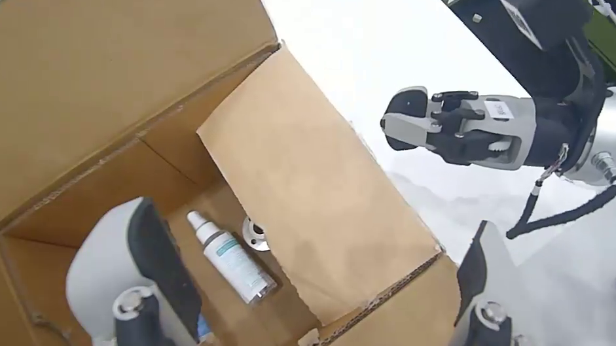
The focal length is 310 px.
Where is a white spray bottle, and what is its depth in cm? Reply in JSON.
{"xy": [232, 259], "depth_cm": 35.9}
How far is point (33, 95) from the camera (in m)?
0.222
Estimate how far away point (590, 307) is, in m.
0.953
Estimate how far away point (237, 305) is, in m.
0.382
